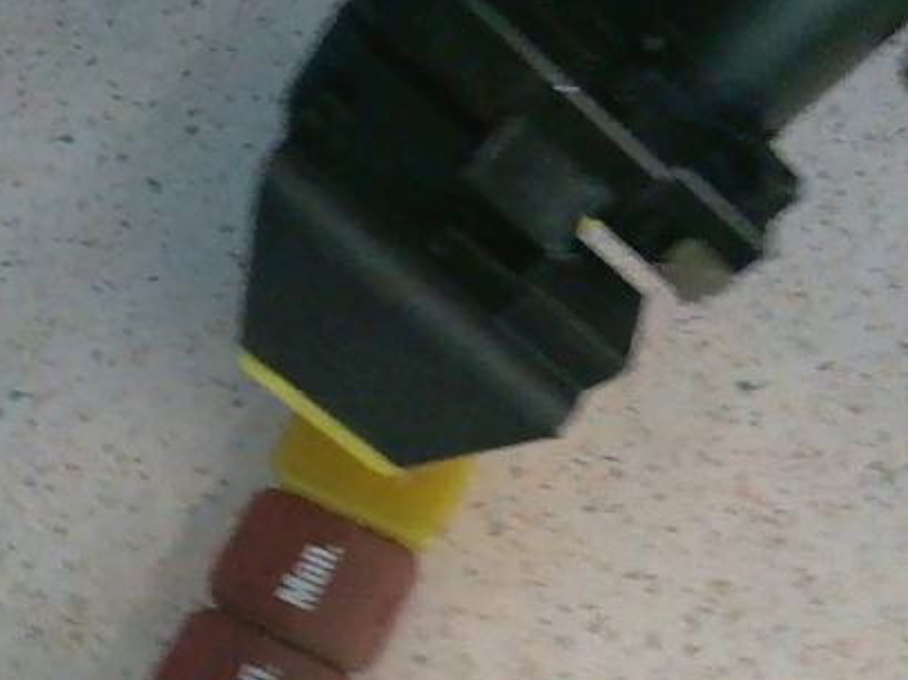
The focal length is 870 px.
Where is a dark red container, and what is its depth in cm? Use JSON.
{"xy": [291, 636], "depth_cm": 17.6}
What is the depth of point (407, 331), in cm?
13.1
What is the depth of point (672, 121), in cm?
11.6
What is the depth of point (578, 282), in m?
0.133
